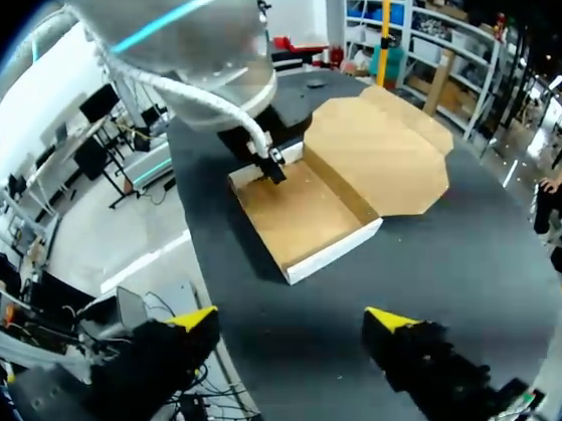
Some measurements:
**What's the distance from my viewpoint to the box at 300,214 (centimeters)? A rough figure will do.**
~32 cm.

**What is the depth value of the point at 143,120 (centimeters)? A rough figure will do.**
~148 cm.

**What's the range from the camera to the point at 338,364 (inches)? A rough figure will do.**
~7 in.

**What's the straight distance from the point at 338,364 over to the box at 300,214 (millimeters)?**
~216 mm.

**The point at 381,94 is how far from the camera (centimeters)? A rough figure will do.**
~31 cm.

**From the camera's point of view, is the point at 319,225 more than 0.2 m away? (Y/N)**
Y.

